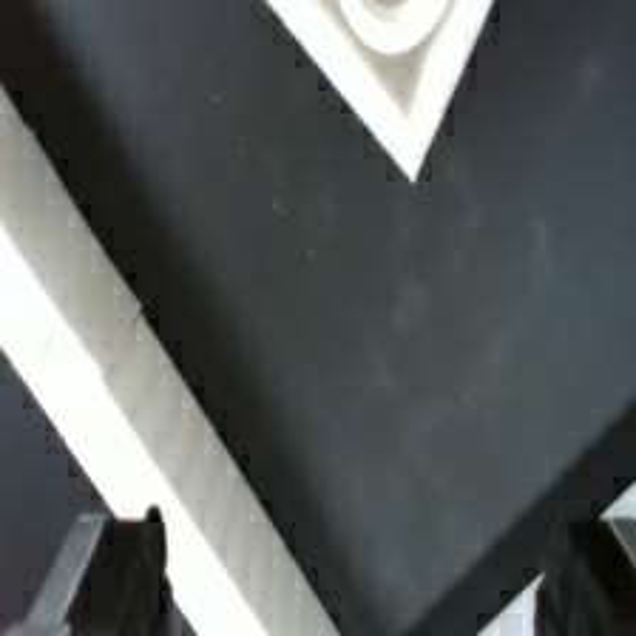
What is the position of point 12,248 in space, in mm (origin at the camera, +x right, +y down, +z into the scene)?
(-93, -11, 135)

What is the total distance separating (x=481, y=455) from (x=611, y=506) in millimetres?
50

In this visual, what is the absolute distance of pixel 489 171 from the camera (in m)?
0.15

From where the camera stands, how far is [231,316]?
16.5 cm

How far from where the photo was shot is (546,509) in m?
0.17

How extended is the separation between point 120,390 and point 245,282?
4.6 centimetres

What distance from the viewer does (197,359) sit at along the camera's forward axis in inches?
6.69

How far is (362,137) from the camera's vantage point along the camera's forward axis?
14.7cm

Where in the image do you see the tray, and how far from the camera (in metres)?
[398,72], 0.119 metres

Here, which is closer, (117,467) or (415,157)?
(415,157)

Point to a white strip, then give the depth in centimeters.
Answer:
[114,370], 14.8 centimeters

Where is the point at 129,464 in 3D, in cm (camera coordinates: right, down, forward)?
(-6.3, 2.8, 14.7)

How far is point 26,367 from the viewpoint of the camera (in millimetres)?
142

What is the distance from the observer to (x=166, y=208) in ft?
0.52

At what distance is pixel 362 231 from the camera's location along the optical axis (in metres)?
0.15

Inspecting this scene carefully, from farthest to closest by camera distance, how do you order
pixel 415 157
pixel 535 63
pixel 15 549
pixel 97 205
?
pixel 15 549 → pixel 97 205 → pixel 535 63 → pixel 415 157

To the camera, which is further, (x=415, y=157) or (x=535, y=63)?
(x=535, y=63)

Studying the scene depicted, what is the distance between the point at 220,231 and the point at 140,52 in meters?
0.04

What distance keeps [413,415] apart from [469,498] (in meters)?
0.03
